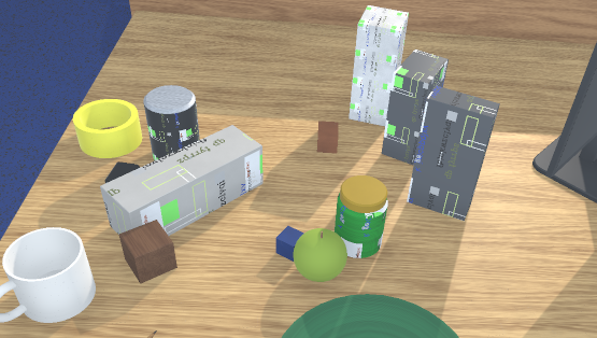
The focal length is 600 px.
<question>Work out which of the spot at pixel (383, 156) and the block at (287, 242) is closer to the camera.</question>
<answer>the block at (287, 242)</answer>
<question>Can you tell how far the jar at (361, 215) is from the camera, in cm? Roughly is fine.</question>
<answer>about 76 cm</answer>
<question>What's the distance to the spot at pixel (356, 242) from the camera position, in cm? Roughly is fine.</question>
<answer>about 79 cm</answer>
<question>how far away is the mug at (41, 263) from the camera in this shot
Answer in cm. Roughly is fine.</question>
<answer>about 77 cm</answer>
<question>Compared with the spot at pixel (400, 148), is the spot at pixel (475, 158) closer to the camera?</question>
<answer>yes</answer>
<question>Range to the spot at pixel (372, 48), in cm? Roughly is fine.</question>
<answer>about 98 cm</answer>
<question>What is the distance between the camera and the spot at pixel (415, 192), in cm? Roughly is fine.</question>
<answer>about 89 cm</answer>
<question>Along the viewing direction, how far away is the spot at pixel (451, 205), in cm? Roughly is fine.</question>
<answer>about 87 cm</answer>
